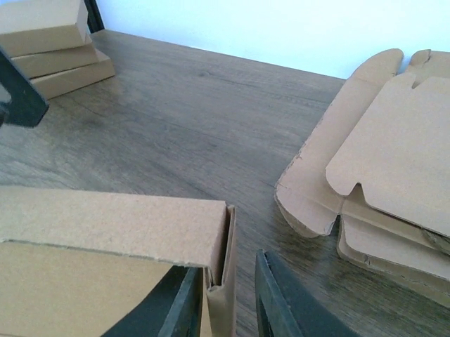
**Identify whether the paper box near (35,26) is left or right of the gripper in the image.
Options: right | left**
left

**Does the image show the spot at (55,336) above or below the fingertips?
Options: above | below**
below

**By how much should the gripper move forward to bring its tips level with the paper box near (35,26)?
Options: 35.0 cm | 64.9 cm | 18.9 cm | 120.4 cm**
35.0 cm

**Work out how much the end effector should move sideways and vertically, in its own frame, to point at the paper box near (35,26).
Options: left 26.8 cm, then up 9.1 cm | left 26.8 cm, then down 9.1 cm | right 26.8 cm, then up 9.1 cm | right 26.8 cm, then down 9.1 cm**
left 26.8 cm, then up 9.1 cm

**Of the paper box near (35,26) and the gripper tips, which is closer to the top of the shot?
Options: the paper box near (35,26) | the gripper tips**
the paper box near (35,26)

